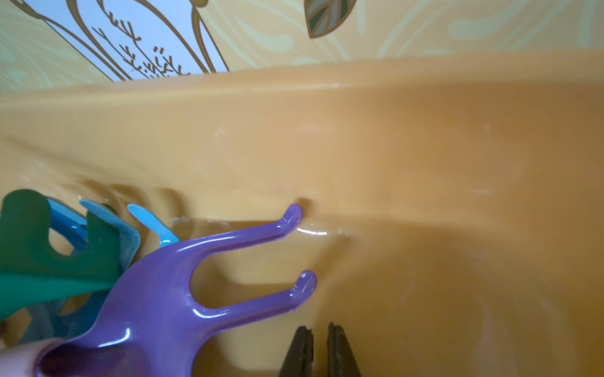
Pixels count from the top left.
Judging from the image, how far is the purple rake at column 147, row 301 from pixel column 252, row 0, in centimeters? Best guess: 15.0 cm.
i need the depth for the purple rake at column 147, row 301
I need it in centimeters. About 10.3 cm.
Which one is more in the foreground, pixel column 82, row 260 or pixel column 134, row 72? The closer one is pixel column 82, row 260.
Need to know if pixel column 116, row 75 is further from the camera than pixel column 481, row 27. Yes
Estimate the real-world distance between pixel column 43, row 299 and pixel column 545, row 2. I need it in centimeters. ~25.6 cm
